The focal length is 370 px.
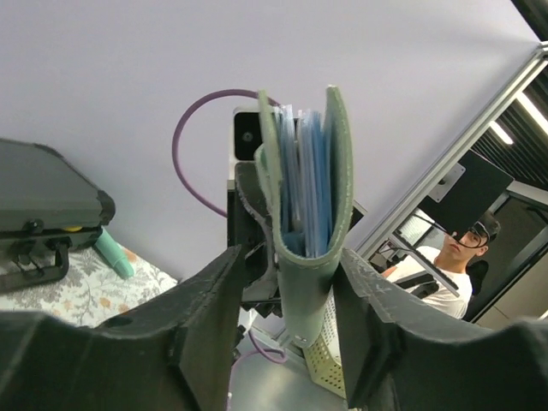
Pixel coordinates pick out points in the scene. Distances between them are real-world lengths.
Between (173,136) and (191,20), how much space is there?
229 mm

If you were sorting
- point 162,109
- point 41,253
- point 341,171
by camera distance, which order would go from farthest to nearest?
1. point 162,109
2. point 41,253
3. point 341,171

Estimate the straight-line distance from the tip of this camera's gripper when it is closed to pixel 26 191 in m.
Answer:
0.549

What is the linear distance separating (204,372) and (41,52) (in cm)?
84.3

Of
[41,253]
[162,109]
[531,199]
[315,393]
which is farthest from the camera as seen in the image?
[531,199]

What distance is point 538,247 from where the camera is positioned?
4415 millimetres

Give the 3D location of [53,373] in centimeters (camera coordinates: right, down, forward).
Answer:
(-2.0, 1.5, 3.3)

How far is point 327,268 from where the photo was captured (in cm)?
10.9

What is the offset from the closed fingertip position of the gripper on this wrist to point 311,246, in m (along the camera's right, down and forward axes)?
(0.005, -0.008, -0.040)

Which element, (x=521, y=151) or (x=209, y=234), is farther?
(x=521, y=151)

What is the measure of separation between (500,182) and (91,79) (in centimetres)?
95.5

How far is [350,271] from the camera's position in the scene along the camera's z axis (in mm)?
110

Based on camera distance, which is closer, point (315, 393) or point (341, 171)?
point (341, 171)

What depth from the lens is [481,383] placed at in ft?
0.112

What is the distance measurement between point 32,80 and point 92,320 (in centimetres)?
48.3

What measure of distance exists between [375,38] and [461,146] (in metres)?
0.310

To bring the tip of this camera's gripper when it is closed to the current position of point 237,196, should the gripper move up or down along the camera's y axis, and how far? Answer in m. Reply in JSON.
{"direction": "up", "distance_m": 0.027}

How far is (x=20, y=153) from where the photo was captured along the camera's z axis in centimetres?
64.9

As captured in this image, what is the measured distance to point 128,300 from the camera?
0.690 meters

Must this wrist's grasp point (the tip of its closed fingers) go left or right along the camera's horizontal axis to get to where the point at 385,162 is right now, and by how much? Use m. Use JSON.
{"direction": "right", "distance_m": 0.251}

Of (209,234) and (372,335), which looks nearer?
(372,335)

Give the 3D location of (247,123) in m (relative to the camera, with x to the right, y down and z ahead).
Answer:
(-0.021, -0.066, 0.299)

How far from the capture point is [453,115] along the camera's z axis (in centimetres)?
81.0

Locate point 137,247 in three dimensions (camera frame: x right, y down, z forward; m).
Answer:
(-0.308, 0.094, 0.850)

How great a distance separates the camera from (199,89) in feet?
2.497

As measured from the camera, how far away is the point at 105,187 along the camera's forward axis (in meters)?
0.805

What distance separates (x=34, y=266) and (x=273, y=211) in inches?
23.58
